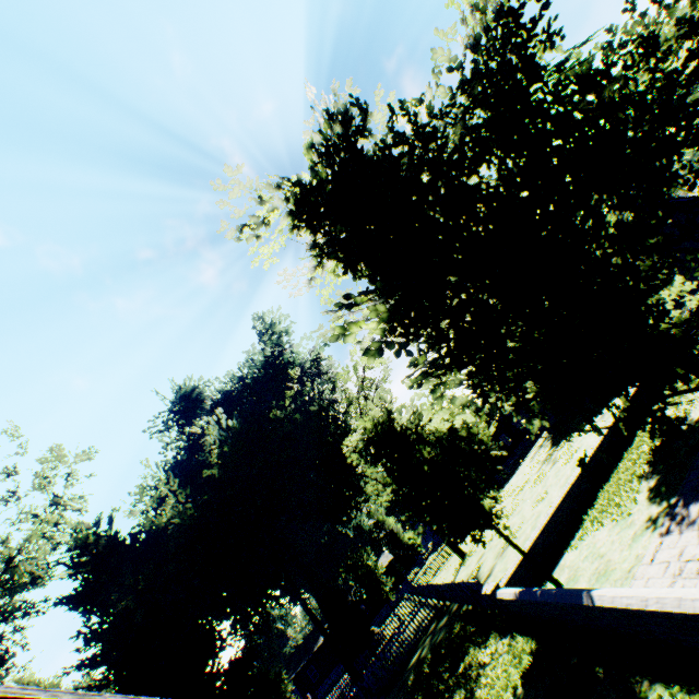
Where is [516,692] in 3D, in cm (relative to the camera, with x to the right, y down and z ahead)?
(383, 791, 805)

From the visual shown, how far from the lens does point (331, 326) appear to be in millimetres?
6375

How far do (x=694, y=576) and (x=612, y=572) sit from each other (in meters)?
2.64

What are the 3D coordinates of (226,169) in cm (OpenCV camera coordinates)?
(-161, -235, 457)

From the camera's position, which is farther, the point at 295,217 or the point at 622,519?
the point at 622,519

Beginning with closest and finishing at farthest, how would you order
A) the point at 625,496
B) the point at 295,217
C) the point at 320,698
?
the point at 295,217
the point at 625,496
the point at 320,698

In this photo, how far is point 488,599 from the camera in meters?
12.0

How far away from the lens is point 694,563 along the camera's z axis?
613 centimetres

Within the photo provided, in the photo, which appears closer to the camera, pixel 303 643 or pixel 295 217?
pixel 295 217

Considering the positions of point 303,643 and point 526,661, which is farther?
point 303,643

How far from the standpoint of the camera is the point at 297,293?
19.7ft

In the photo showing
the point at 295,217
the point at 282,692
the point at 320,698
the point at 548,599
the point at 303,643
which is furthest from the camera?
the point at 303,643

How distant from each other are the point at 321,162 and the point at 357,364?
26.1 m

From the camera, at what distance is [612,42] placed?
3.34 meters

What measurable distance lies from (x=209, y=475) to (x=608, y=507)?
36.2 meters

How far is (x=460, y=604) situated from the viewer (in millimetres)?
18453

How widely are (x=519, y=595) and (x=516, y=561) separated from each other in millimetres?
2714

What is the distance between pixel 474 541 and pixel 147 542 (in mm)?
28966

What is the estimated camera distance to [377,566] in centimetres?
3653

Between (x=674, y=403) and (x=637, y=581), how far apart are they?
6.02 m

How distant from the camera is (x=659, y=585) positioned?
21.3 ft

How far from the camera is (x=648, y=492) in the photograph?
944cm

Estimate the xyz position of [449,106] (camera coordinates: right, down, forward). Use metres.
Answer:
(1.10, -2.68, 3.85)
